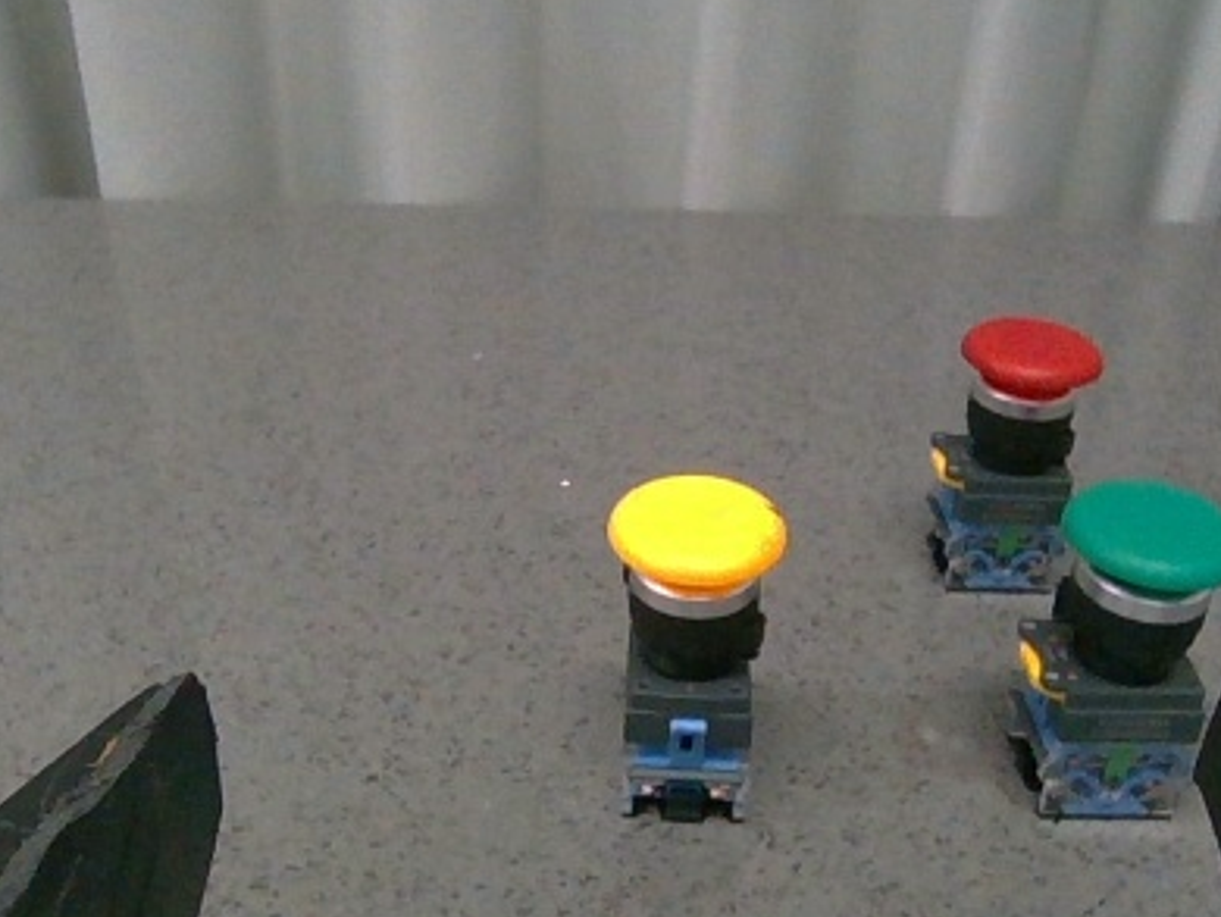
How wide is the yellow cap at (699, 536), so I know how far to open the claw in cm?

3.8 cm

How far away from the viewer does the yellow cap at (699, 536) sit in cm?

27.0 cm

